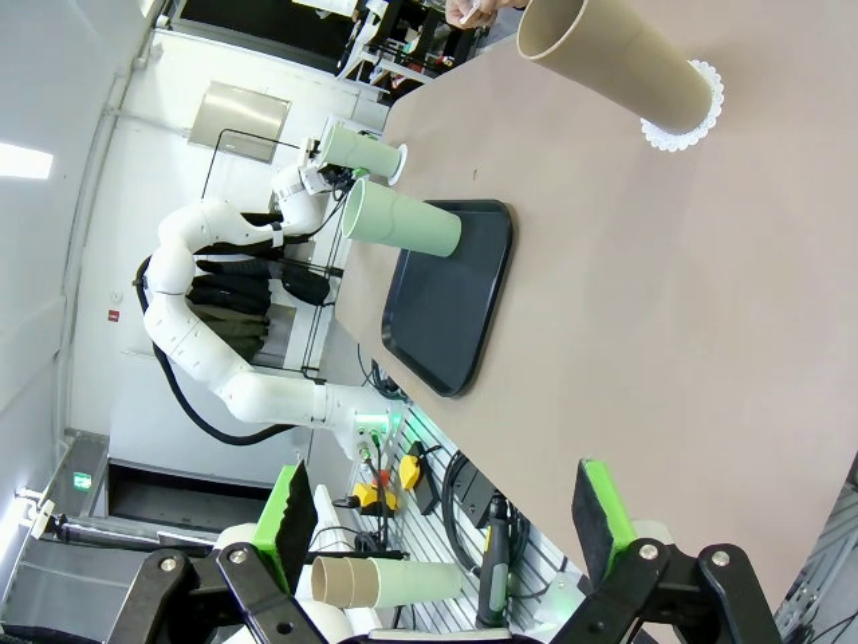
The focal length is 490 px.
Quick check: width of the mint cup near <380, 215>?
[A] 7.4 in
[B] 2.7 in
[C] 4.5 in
B
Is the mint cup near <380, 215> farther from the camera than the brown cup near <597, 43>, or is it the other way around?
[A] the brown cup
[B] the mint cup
B
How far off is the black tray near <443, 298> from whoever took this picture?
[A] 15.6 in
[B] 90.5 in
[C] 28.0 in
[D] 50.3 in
C
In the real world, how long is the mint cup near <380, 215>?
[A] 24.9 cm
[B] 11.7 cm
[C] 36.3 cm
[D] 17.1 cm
D
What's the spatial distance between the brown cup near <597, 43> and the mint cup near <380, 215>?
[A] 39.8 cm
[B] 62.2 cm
A
